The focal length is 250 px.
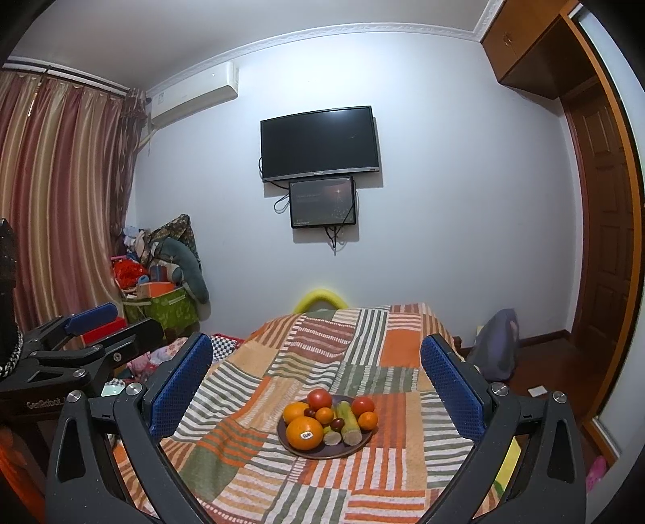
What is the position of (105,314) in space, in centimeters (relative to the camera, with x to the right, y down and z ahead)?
(-19.7, 4.5, 17.1)

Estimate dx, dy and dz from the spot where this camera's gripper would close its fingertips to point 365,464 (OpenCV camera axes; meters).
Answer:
(0.084, 0.292, 0.182)

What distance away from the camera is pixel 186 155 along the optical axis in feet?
5.399

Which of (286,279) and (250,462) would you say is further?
(286,279)

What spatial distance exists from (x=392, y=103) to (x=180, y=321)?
6.789ft

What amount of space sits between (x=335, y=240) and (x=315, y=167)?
46.6 centimetres

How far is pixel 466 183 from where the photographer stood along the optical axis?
1.306m

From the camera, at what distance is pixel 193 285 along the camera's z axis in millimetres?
1653

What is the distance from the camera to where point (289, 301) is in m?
1.663

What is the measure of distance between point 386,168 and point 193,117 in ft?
5.150

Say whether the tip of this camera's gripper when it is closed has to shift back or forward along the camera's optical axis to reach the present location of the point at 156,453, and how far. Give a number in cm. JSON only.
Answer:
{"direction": "back", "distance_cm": 8.5}

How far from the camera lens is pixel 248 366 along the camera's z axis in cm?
64.6

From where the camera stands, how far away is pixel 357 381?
59.4 cm

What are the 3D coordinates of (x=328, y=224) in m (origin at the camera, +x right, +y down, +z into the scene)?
(0.082, -0.253, 1.447)

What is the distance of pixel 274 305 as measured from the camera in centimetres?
169.0

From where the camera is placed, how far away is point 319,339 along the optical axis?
2.478 ft

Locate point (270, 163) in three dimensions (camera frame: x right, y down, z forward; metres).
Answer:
(-0.277, -0.651, 1.457)

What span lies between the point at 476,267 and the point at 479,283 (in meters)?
0.107

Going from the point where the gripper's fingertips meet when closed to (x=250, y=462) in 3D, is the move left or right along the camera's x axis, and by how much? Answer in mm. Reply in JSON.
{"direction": "left", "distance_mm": 114}

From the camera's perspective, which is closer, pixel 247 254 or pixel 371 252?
pixel 371 252

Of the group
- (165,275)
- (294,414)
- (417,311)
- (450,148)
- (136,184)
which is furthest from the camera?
(136,184)

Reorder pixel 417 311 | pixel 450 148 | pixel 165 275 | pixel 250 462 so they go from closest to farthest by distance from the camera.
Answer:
pixel 250 462, pixel 417 311, pixel 450 148, pixel 165 275

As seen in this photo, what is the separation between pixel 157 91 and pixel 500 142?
9.355 ft

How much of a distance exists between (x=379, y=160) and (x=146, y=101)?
2.225 meters

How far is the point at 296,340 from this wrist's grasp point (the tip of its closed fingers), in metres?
0.649

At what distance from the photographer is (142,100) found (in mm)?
1497

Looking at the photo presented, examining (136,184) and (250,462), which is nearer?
(250,462)
